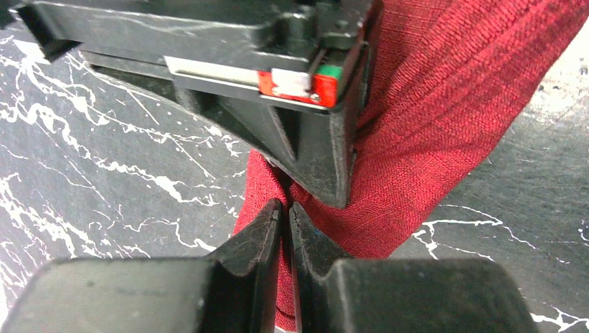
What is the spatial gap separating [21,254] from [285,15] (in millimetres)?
524

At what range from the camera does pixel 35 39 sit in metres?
0.081

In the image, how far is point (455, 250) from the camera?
145mm

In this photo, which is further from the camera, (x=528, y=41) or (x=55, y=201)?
(x=55, y=201)

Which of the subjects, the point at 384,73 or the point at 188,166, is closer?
the point at 384,73

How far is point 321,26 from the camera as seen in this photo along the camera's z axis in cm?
6.8

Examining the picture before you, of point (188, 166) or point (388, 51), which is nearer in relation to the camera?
point (388, 51)

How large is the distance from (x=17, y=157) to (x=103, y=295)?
41.6cm

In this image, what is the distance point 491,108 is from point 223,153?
0.145m

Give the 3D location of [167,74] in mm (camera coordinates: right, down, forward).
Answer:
(-39, -30, 96)

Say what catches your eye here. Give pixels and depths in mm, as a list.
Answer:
- napkin (444,118): 104 mm

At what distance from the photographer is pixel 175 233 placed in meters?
0.240

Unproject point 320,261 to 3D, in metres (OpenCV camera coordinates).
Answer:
(0.008, 0.023, 0.075)

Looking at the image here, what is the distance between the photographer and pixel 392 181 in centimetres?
12.7

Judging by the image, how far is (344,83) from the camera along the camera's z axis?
7.3 cm

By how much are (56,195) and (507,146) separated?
389mm

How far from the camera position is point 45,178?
31.4cm

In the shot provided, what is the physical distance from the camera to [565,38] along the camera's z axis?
0.297 feet
